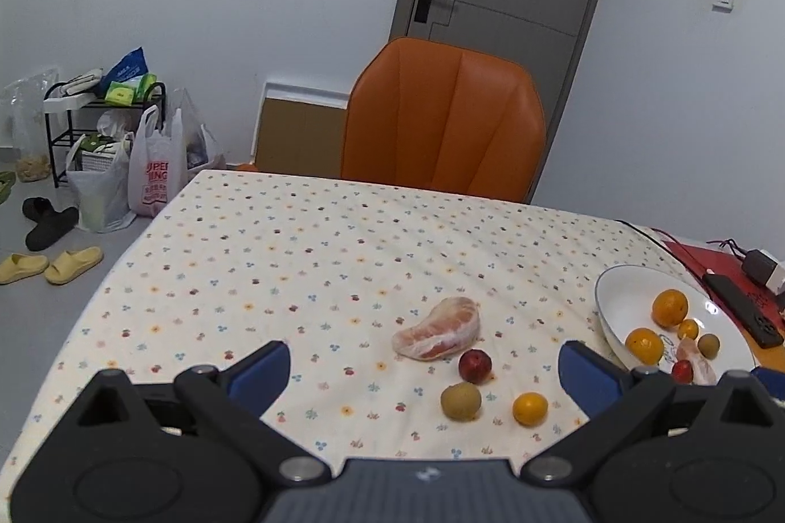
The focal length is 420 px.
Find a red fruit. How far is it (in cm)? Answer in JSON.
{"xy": [474, 366], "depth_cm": 30.7}
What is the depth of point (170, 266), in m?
0.336
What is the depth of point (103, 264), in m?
1.249
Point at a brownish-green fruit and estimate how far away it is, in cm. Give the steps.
Location: (461, 400)
Endpoints: (441, 408), (480, 397)
Size in pixels = sqrt((480 - 441)**2 + (408 - 397)**2) = 41 px
Actual size ~ 2.8 cm
Depth = focal length * actual size / size in pixels = 420 * 2.8 / 41 = 28.7 cm
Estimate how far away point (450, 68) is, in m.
1.001
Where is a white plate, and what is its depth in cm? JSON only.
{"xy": [626, 289], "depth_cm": 43.5}
